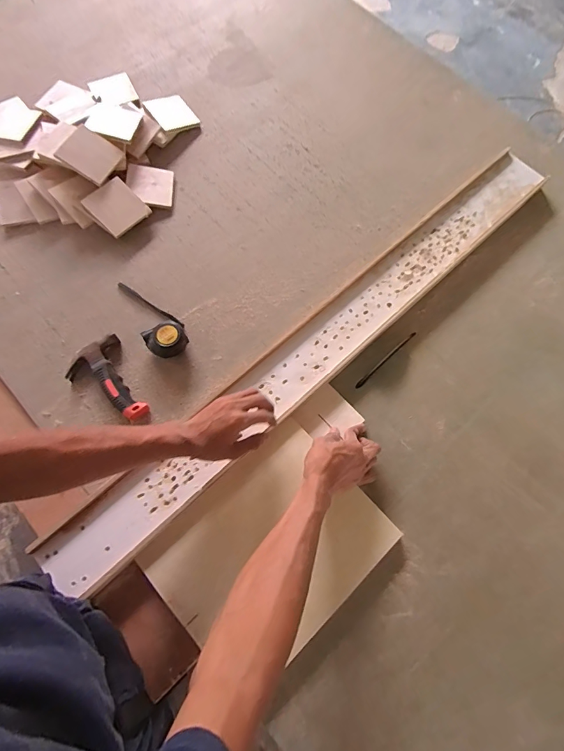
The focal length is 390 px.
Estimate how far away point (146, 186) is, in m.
0.791
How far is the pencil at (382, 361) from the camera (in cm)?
70.7
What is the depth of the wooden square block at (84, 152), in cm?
74.0
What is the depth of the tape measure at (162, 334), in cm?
69.2
